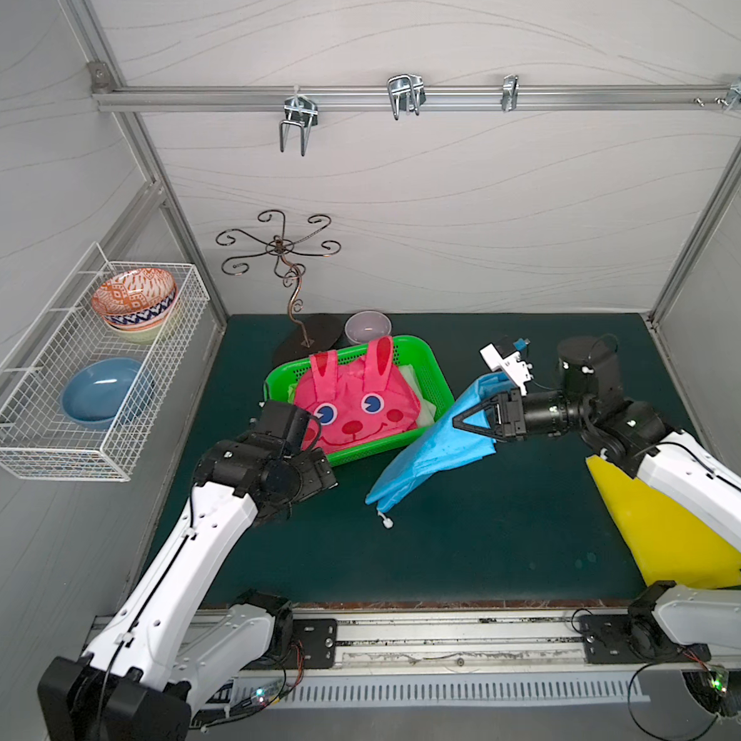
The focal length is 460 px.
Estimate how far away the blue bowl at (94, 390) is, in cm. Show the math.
Opposite edges: (79, 423), (109, 357)
True size ≈ 9.9 cm
Size in the image = sqrt((109 - 79)^2 + (423 - 357)^2) = 72 px
Depth = focal length * true size / size in the image = 460 * 9.9 / 72 = 63.2 cm
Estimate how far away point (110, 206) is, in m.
0.823
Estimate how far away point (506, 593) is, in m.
0.804
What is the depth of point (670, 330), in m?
1.234
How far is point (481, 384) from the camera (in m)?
0.687
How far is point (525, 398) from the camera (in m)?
0.622
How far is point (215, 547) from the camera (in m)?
0.466
